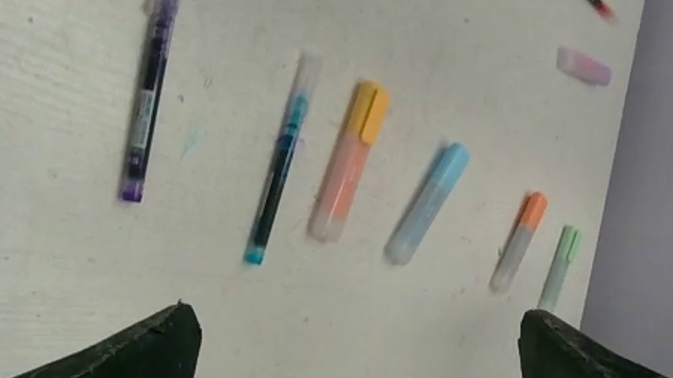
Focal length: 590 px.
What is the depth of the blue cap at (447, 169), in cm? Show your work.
Real size ≈ 4.1 cm
Edges: (439, 185), (461, 145)
Size in the image = √((461 − 439)² + (185 − 145)²) = 46 px
Distance = focal length × real size / size in the image = 590 × 4.1 / 46 = 52.6 cm
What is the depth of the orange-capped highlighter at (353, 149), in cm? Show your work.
Real size ≈ 11.8 cm
Edges: (322, 241), (376, 84)
Size in the image = √((376 − 322)² + (241 − 84)²) = 166 px
Distance = focal length × real size / size in the image = 590 × 11.8 / 166 = 41.9 cm
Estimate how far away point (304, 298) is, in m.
0.418
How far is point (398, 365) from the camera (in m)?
0.517
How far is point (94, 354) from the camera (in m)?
0.108
